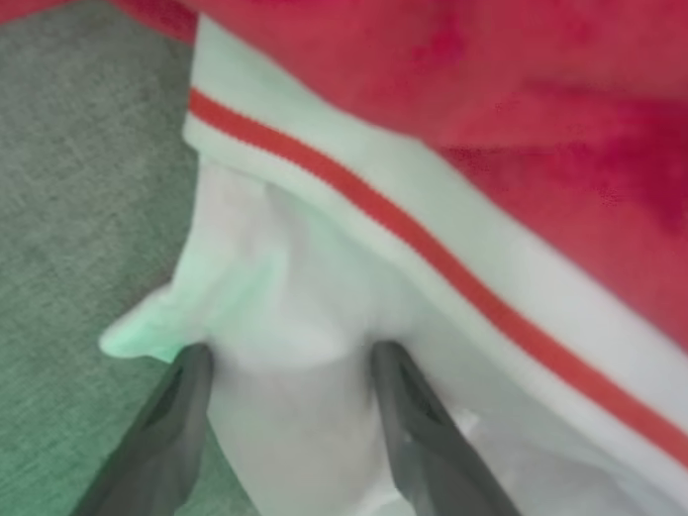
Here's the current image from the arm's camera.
| Distance (the surface at (x=227, y=343), the surface at (x=119, y=397)) | 2.1cm |
| the surface at (x=26, y=257) camera distance | 7.1cm |
| distance the surface at (x=131, y=2) to the surface at (x=95, y=339) | 5.3cm |
| distance between the surface at (x=26, y=257) and the surface at (x=188, y=240) | 2.5cm |
| the surface at (x=119, y=397) distance to camera | 8.0cm |
